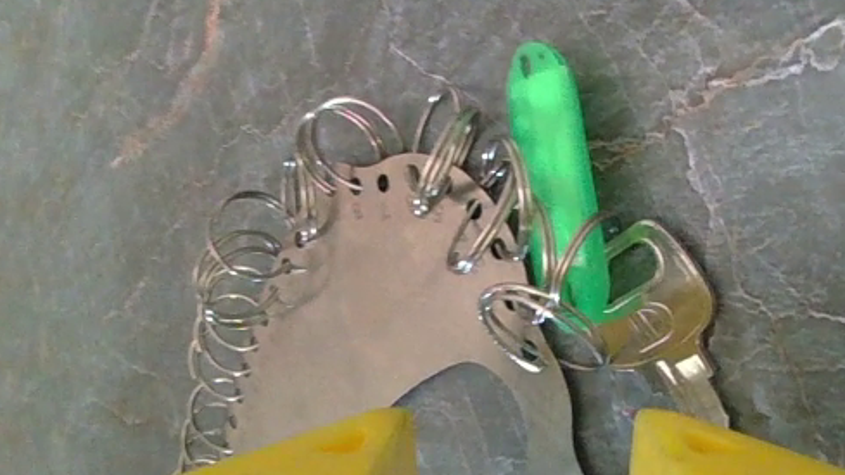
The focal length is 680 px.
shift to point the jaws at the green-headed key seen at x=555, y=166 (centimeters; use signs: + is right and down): [0, -3]
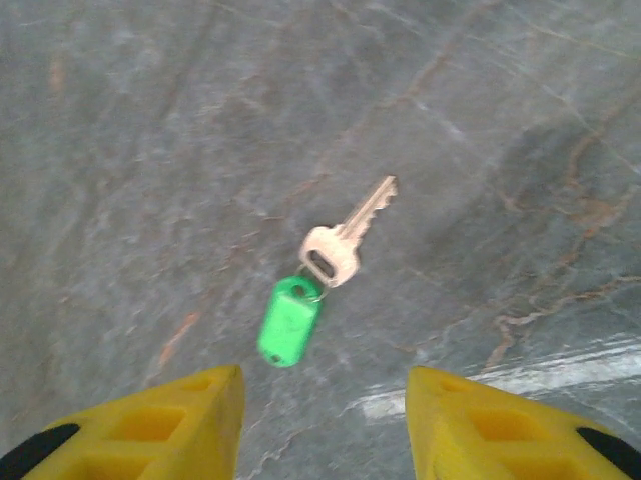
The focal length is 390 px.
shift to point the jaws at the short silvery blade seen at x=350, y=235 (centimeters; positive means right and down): [1, 0]
